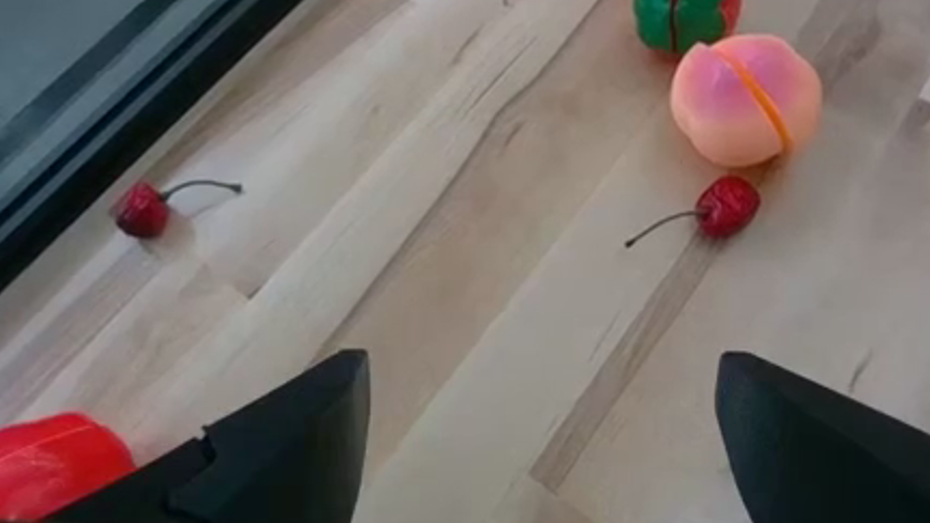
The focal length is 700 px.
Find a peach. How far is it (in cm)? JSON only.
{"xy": [750, 97], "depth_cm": 25.5}
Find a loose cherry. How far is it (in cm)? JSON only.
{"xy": [143, 211], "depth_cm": 29.8}
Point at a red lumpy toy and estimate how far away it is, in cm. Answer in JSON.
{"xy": [26, 468], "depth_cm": 22.4}
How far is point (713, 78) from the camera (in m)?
0.26
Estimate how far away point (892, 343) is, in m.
0.25
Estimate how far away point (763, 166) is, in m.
0.29
